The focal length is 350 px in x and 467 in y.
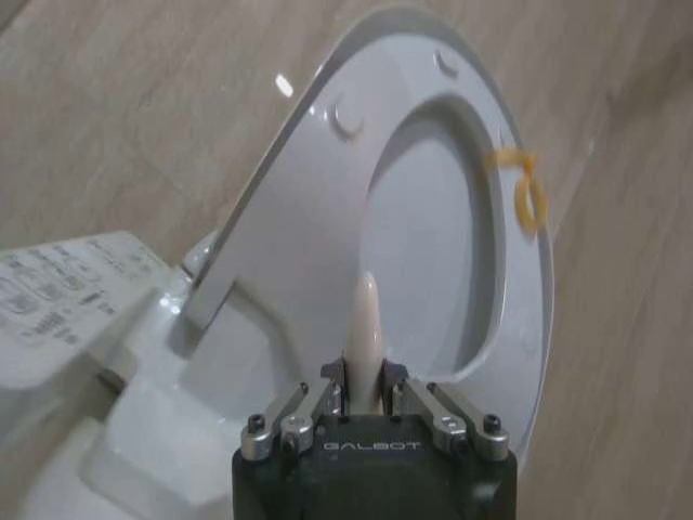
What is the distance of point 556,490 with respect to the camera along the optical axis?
2.088 feet

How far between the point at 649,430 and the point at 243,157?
76.0 centimetres

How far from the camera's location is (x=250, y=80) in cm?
62.3

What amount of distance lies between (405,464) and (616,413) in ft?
2.31

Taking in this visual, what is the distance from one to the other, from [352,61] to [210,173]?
1.008 ft

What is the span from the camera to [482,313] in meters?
0.46

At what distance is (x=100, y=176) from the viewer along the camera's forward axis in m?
0.51

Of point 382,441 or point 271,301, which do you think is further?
point 271,301

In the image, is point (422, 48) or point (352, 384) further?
point (422, 48)

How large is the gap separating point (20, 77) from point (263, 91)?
1.092ft

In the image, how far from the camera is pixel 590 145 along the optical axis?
996mm

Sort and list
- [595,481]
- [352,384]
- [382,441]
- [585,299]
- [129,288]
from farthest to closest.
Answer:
1. [585,299]
2. [595,481]
3. [129,288]
4. [352,384]
5. [382,441]

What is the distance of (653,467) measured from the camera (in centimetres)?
54.2

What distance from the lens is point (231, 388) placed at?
0.34 meters

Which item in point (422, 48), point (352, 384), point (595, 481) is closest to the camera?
point (352, 384)

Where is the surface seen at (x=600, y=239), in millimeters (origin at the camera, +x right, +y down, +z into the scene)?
(611, -43, 835)

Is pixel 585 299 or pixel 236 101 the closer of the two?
pixel 236 101

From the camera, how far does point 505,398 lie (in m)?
0.40

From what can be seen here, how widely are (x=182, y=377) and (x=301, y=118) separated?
0.696ft

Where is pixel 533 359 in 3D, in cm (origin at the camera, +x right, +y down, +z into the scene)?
(23.0, 8.8, 42.9)

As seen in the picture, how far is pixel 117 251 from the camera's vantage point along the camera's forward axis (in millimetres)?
342

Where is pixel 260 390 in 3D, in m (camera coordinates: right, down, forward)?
(-0.085, 0.093, 0.347)

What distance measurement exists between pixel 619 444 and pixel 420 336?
1.420 feet
